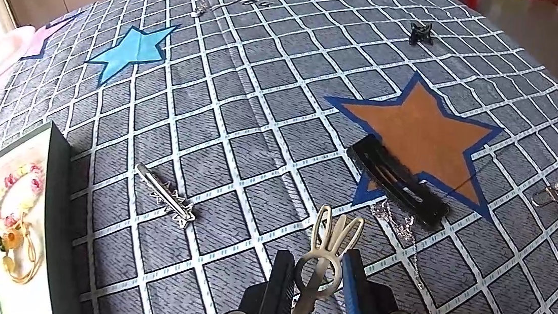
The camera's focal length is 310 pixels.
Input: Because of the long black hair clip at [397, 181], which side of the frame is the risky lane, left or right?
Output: right
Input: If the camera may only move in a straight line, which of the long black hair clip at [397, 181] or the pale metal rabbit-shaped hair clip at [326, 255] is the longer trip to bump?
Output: the long black hair clip
